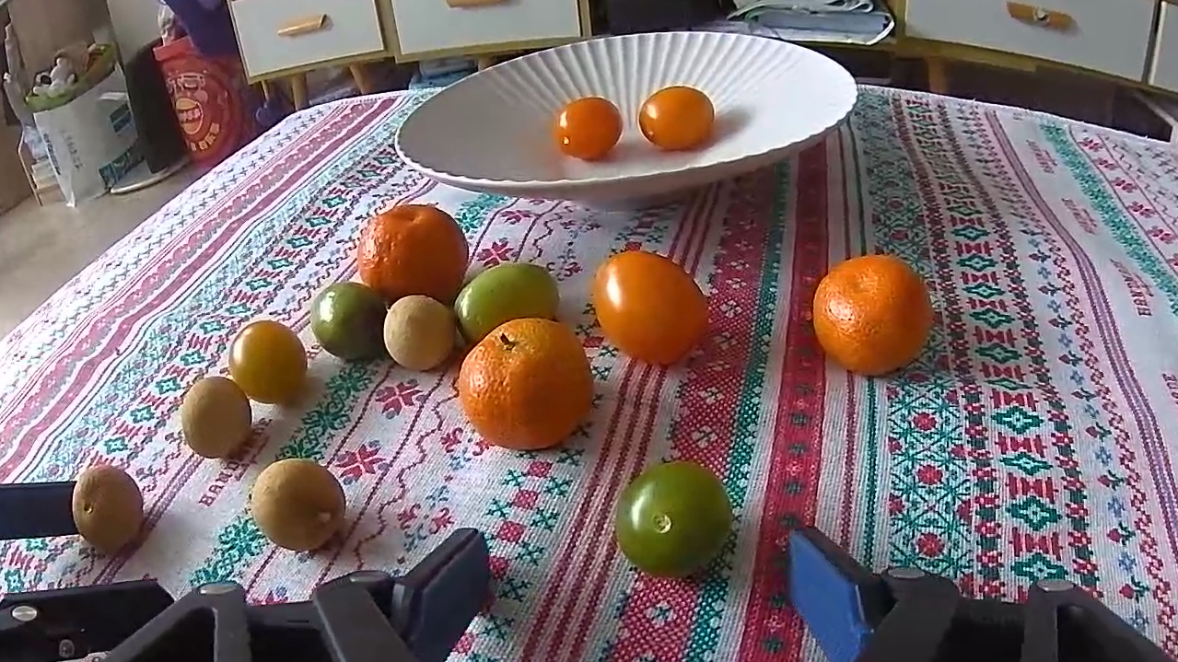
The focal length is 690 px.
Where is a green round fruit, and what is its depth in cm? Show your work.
Location: (674, 514)
Opposite edges: (615, 519), (731, 519)
Apparent span = 731 − 615 = 116 px
True span ≈ 2.6 cm
Depth = focal length × true span / apparent span = 690 × 2.6 / 116 = 15.5 cm
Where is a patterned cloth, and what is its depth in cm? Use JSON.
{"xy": [1139, 401], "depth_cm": 18.0}
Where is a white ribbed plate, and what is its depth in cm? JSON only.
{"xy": [484, 135], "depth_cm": 31.6}
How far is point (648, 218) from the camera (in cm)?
27.6
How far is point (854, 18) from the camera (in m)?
0.946
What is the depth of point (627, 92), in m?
0.351
